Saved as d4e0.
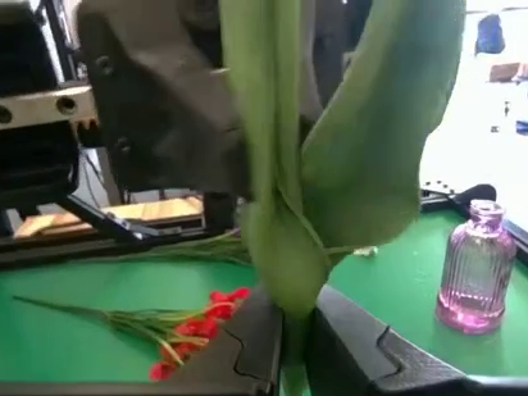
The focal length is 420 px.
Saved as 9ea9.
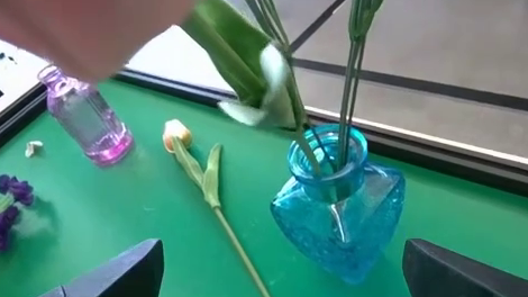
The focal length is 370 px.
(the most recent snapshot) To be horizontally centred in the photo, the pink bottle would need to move right.
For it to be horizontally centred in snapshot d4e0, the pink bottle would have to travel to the left.
